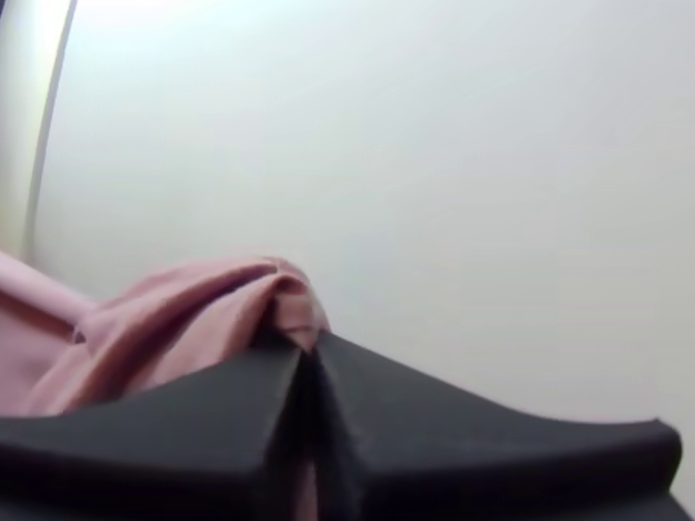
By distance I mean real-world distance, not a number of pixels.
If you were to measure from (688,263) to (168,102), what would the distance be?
0.890 meters

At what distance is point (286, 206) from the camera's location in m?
0.794

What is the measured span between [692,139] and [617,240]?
15.8 centimetres

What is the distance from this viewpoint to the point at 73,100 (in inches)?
42.32

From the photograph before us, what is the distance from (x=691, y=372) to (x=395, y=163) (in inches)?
18.84

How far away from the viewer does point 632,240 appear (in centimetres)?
56.5

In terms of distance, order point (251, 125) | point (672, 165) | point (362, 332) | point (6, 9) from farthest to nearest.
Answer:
point (6, 9)
point (251, 125)
point (362, 332)
point (672, 165)

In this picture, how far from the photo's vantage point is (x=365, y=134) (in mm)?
730

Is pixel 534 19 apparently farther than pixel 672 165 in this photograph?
Yes

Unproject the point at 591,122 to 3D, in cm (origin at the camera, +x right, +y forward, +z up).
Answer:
(30.2, 58.4, 16.3)

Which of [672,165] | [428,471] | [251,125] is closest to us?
[428,471]

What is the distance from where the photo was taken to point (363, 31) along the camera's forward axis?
0.728m

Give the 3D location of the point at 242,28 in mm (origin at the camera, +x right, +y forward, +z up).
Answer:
(-180, 838, 400)

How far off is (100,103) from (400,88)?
2.281 ft

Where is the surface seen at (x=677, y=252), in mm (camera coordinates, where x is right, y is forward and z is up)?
(391, 538, 0)

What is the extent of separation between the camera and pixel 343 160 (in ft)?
2.454

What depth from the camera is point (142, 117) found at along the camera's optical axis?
95.4cm

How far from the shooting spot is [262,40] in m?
0.816

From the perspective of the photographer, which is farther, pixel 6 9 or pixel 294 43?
pixel 6 9

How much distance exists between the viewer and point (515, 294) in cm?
63.7

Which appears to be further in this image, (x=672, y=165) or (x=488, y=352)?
(x=488, y=352)

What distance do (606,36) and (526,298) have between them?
1.146ft

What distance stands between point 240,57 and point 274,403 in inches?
34.30
